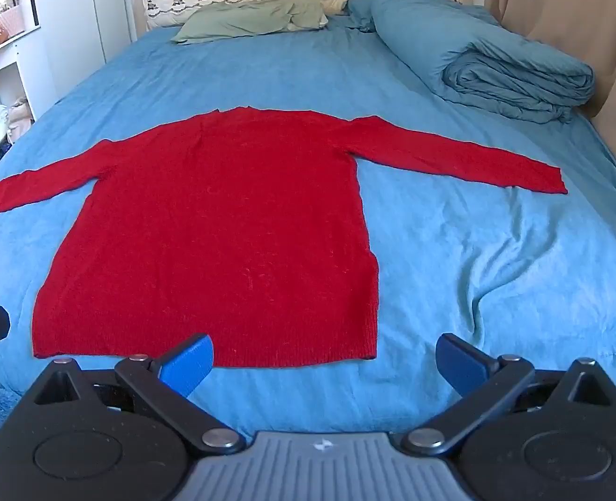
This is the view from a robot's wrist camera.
**What's the difference between how far point x=488, y=154 is and how far point x=492, y=295 is from the camera? Reply in plain English.**
The additional distance from the camera to point x=488, y=154, beyond point x=492, y=295, is 0.189 m.

**What's the difference between how far point x=54, y=132 is and how far point x=448, y=49 is from the camera? Reply in plain English.**
The additional distance from the camera to point x=54, y=132, beyond point x=448, y=49, is 0.111 m.

**What's the difference between how far point x=326, y=27 is and how far point x=230, y=139 is from the camera? Reply in plain English.**
The additional distance from the camera to point x=326, y=27, beyond point x=230, y=139, is 0.699 m.

**Estimate depth: point x=285, y=309. Reply in plain English.**
Point x=285, y=309 appears at a camera distance of 0.394 m.

